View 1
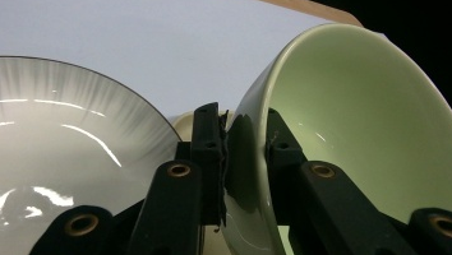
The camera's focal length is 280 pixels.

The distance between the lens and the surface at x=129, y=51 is 247 millimetres.
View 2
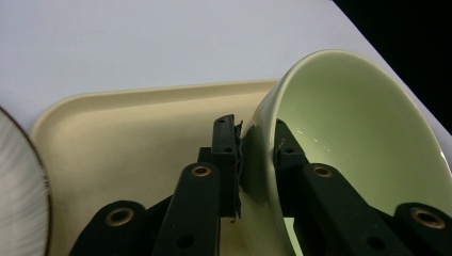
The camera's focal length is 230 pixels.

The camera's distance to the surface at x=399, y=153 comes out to 167 millimetres.
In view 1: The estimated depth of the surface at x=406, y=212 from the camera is 173 millimetres.
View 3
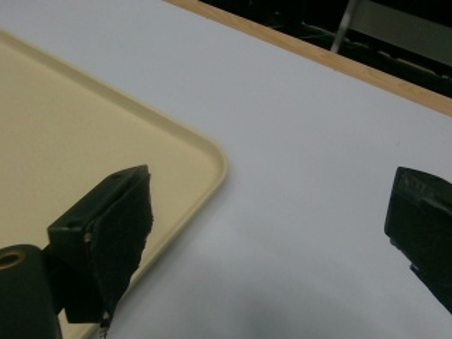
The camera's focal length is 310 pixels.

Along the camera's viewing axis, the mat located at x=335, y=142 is 291 millimetres out.
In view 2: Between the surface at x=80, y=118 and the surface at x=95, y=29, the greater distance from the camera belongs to the surface at x=95, y=29.
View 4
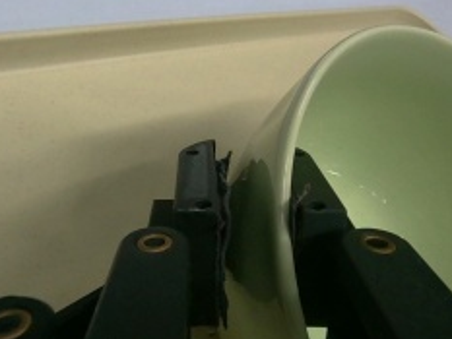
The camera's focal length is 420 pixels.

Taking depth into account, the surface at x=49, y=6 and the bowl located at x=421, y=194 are 178 millimetres apart.
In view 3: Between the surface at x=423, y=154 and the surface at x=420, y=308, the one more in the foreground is the surface at x=420, y=308.
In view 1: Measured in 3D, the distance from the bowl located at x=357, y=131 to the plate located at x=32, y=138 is 207 millimetres.
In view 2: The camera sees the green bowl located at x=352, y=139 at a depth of 183 millimetres.
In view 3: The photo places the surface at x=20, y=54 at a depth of 320 millimetres.
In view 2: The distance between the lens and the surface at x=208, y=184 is 67 millimetres.
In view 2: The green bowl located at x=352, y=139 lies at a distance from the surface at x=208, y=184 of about 158 millimetres.
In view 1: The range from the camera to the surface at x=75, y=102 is 178 millimetres.
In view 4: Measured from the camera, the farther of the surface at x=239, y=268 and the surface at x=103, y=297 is the surface at x=239, y=268.
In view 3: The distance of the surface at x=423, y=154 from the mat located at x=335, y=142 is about 90 millimetres.
